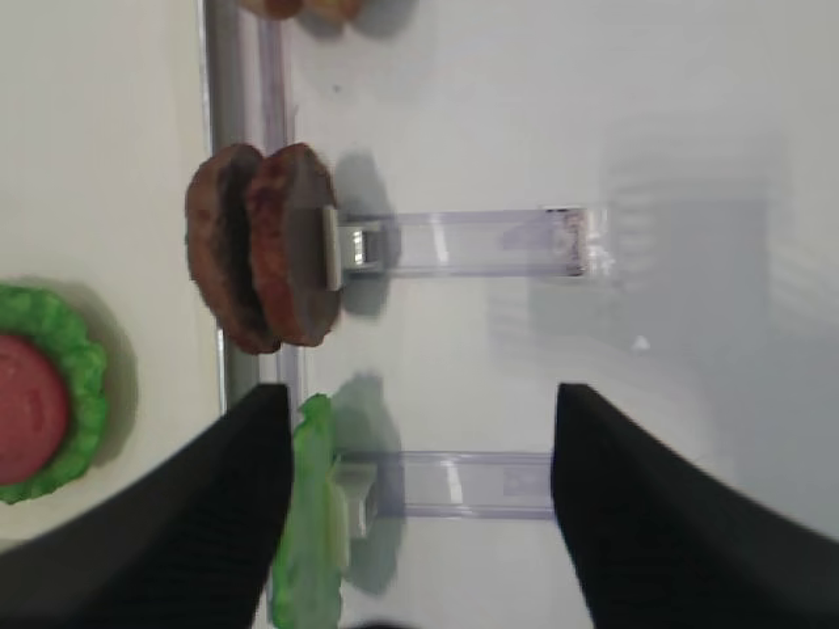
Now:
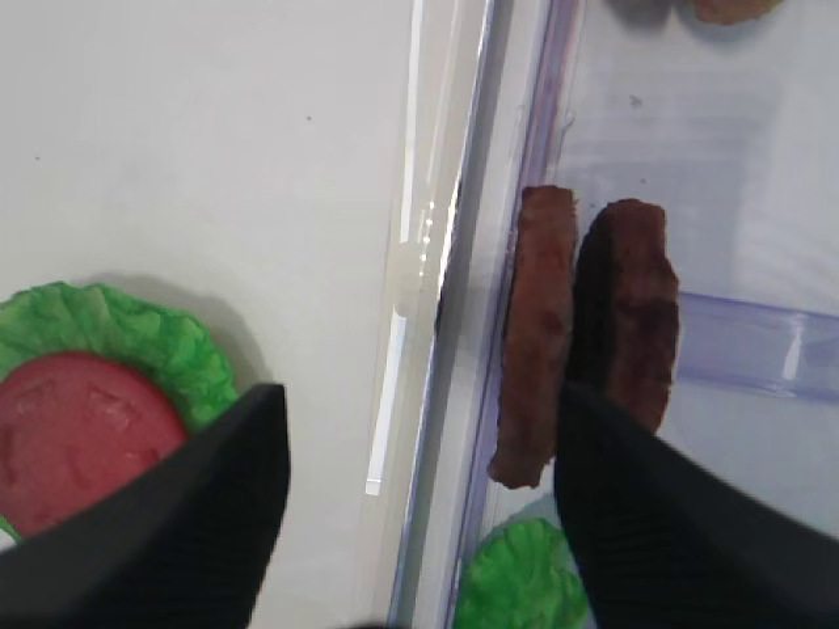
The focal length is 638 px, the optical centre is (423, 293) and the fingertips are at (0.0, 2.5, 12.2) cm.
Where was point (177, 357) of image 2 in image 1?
[45, 323]
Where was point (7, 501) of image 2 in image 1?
out of view
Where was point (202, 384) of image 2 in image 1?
[65, 340]
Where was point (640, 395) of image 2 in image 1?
[262, 249]
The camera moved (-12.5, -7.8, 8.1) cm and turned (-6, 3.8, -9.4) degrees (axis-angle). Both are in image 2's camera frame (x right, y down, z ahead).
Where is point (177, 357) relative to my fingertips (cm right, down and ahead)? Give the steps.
Match in image 1: (45, 323)
Lens distortion: small
Without the rotation = (45, 323) rotated by (6, -3.8, 9.4) degrees = (-11, 187)
Disparity in x = -11 − 177 = -188 px
Pixels from centre = -11 − 423 = -434 px
Depth = (focal length × move right − pixels from centre × move ahead) / disparity = (638 × (-12.5) − (-434) × 8.1) / (-188) = (-7975 − (-3515.4)) / (-188) = -4459.6 / (-188) = 23.7 cm
Right of the camera = (x − centre x) × depth / focal length = (177 − 423) × 23.7 / 638 = -9.1 cm
Down from the camera = (y − centre y) × depth / focal length = (357 − 293) × 23.7 / 638 = 2.4 cm
From the fingertips = (right, down, depth) − fingertips = (-9.1, 2.4, 23.7) − (0.0, 2.5, 12.2) = (-9.1, -0.1, 11.5) cm
Would closing now pinch that exact spot? no
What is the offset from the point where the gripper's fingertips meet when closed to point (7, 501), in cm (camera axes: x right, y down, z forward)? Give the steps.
Match in image 1: out of view, so can't triangulate
Estimated depth ≈ 24.6 cm
Right of the camera ≈ -15.9 cm
Down from the camera ≈ 7.9 cm
From the fingertips = (right, down, depth) − fingertips = (-15.9, 7.9, 24.6) − (0.0, 2.5, 12.2) = (-15.9, 5.4, 12.4) cm
Would closing now pinch that exact spot? no
